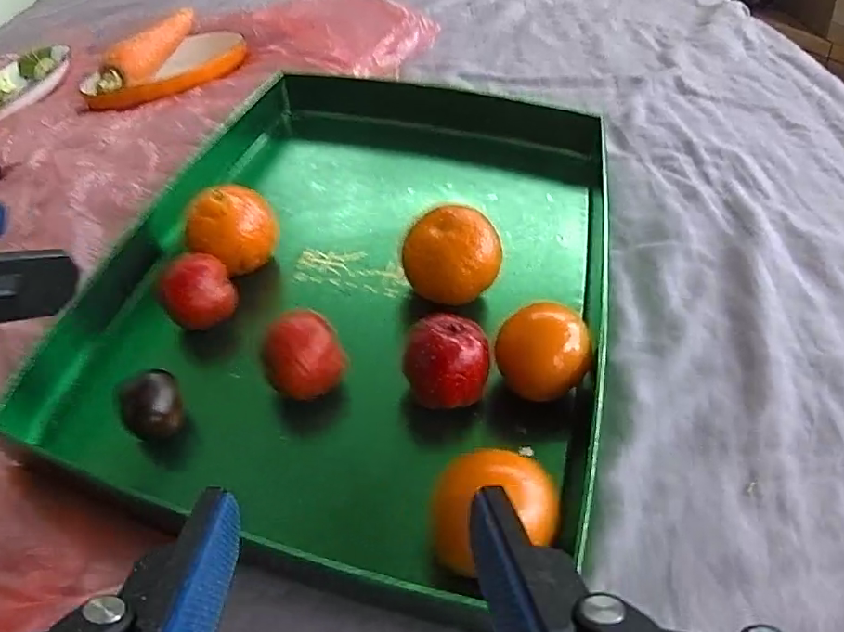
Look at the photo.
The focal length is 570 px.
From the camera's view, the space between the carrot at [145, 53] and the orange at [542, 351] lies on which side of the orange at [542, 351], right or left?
left
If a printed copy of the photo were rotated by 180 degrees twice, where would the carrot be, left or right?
left
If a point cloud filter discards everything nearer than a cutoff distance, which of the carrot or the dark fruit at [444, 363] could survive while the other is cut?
the carrot
